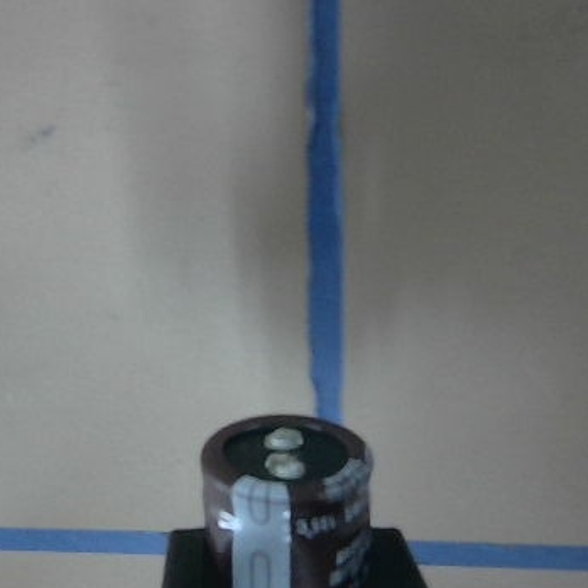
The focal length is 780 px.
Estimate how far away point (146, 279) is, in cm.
24.7
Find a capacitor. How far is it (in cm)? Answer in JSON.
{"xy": [283, 477], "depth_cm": 12.8}
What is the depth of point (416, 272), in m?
0.236
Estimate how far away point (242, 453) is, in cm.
13.7
